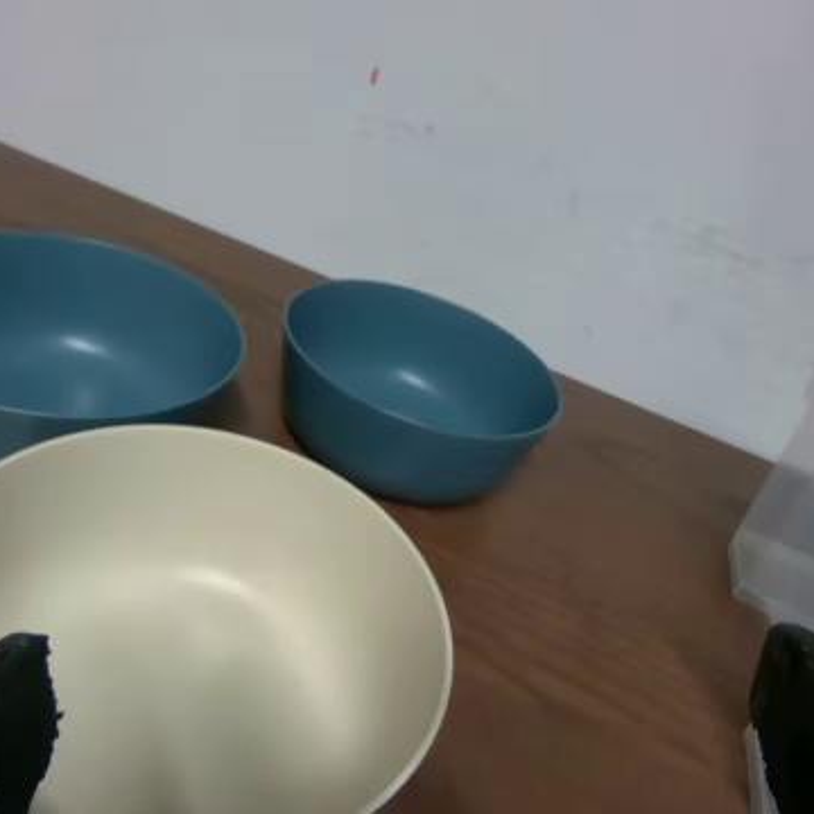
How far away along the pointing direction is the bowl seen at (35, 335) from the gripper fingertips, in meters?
0.306

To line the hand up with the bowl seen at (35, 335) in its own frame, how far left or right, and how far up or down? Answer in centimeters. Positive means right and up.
[-19.5, -6.8]

